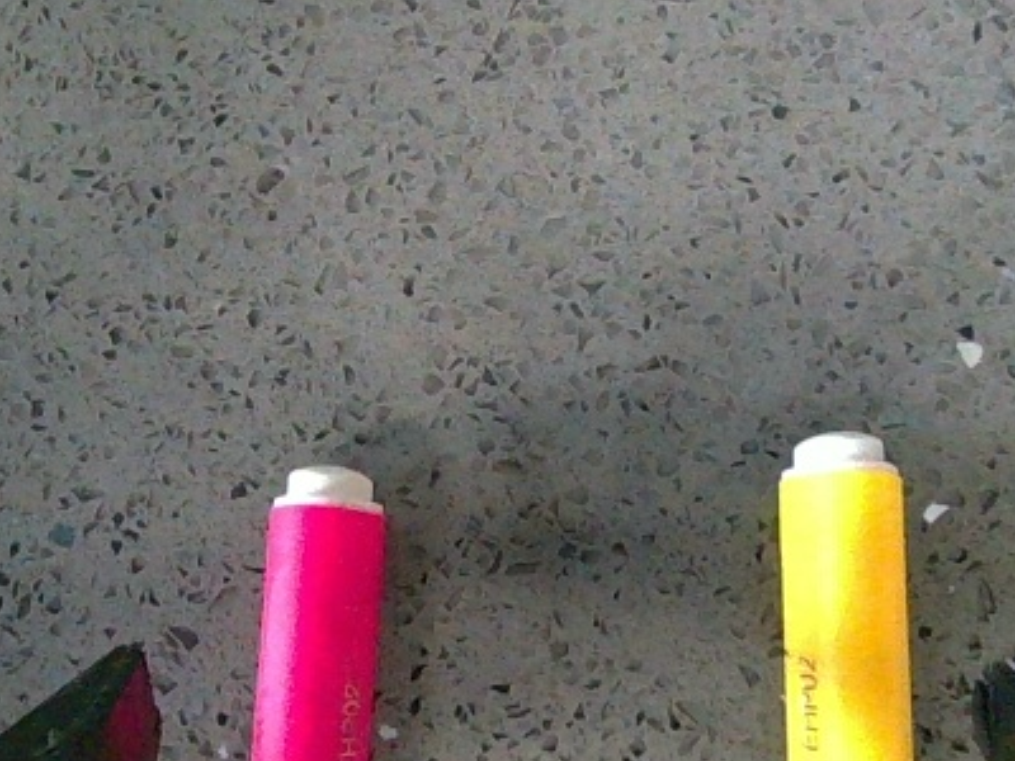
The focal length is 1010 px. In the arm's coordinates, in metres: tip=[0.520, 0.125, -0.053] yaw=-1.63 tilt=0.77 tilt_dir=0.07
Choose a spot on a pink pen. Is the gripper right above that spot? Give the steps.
Pink pen: pixel (323, 556)
Spot straight below the gripper: (558, 686)
Error right in the image ≈ -0.028 m
Error up in the image ≈ 0.015 m
Image right, in the arm's axes = (cos(yaw), sin(yaw)) = (cos(-1.63), sin(-1.63)) = (-0.059, -0.998)
Image up, in the arm's axes = (-sin(yaw), cos(yaw)) = (0.998, -0.059)
Move = error right × image right + error up × image up = -0.028 × (-0.059, -0.998) + 0.015 × (0.998, -0.059) = (0.017, 0.027) m
Goal = tip + move = (0.520, 0.125) + (0.017, 0.027) = (0.537, 0.152) m
Length of the move = √(0.017² + 0.027²) = 0.032 m
Lined up (within 0.02 m)? 0.032 ≥ 0.02, so no
